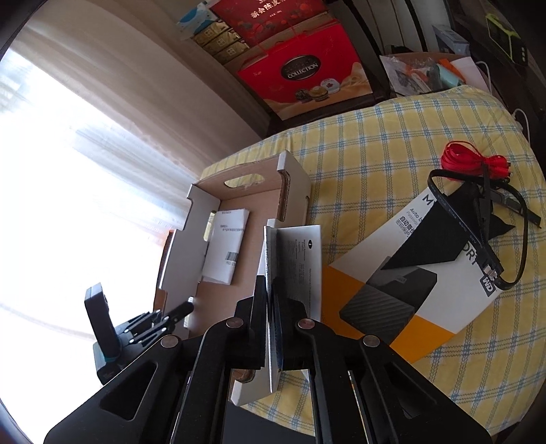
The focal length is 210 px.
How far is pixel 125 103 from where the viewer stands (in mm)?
304

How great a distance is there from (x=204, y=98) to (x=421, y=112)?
1.625ft

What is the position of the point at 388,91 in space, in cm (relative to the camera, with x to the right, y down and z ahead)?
(35.6, -40.1, 44.9)

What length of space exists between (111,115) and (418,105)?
535 millimetres

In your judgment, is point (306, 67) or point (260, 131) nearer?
point (306, 67)

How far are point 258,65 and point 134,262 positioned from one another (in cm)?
65.4

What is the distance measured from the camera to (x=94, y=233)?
40.7 cm

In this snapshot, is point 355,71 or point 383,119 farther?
point 355,71

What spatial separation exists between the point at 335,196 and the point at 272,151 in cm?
14.4

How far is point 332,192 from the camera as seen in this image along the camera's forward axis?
0.234m

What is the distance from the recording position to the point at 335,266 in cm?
15.7

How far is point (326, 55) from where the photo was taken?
39.4 centimetres

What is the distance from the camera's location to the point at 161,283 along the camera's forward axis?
26.5cm

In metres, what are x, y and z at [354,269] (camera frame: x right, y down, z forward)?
(0.064, 0.032, 0.145)

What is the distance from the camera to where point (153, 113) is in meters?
0.363

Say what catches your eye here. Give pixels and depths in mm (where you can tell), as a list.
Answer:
- WD hard-drive box (419, 283): 109 mm
- printed booklet (297, 269): 131 mm
- black cable (492, 259)

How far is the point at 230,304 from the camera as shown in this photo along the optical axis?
251mm

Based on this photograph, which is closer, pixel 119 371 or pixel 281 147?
pixel 119 371
